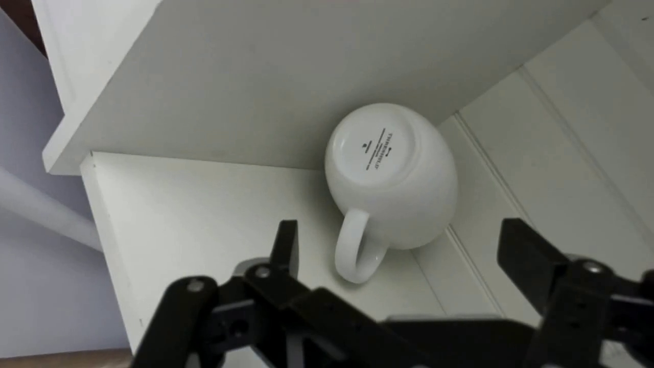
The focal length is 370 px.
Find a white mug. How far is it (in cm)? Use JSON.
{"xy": [403, 193], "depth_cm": 25.6}
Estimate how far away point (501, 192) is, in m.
0.351
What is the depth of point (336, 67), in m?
0.209
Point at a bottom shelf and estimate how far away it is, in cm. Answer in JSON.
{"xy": [205, 214], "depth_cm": 20.9}
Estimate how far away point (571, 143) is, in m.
0.321
